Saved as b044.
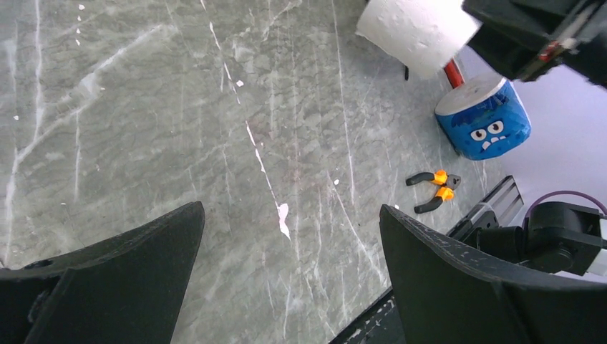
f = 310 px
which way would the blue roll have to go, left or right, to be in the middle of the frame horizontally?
Left.

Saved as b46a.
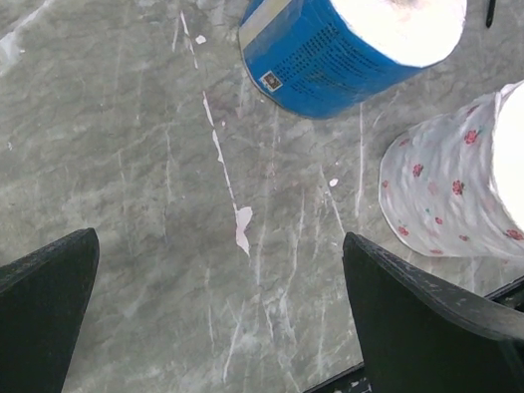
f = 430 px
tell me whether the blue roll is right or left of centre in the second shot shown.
Right.

